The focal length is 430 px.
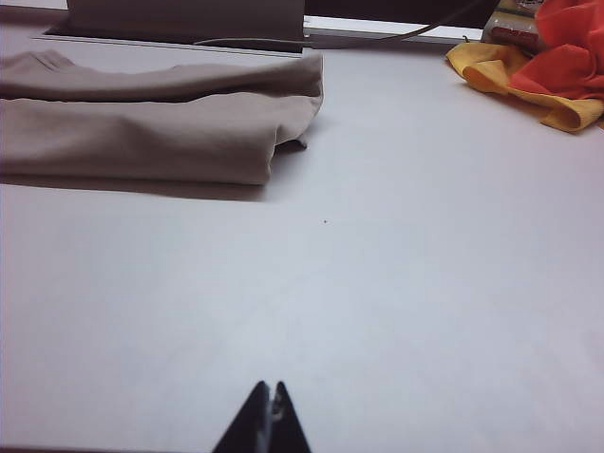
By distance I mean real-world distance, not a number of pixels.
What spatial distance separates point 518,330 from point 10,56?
59.4cm

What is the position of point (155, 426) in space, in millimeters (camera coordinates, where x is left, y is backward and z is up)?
(69, -206, -94)

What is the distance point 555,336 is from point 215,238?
23.1 centimetres

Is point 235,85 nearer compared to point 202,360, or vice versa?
point 202,360

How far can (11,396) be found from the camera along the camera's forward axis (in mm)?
212

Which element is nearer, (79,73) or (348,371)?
(348,371)

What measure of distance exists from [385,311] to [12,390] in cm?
20.3

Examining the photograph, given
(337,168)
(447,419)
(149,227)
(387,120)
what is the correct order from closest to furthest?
(447,419) → (149,227) → (337,168) → (387,120)

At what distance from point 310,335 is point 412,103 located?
0.378 m

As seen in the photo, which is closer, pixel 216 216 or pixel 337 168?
pixel 216 216

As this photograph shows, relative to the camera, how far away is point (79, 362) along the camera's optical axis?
0.229 metres

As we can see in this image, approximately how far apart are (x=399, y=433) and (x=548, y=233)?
224 mm

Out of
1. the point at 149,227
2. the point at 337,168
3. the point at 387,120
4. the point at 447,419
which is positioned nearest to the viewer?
the point at 447,419

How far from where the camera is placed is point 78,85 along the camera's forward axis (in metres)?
0.442

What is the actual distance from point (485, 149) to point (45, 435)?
437 mm

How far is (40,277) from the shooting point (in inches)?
10.72

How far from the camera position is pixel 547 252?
0.328 metres

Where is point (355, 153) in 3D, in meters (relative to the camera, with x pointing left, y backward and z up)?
(-0.053, -0.425, 0.072)

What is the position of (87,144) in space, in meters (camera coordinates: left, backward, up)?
(0.170, -0.348, 0.065)

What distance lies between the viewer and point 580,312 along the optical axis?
28.1 centimetres

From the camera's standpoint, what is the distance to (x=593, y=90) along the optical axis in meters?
0.527

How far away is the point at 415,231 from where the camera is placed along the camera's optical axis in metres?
0.335

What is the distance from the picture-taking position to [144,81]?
43.0cm
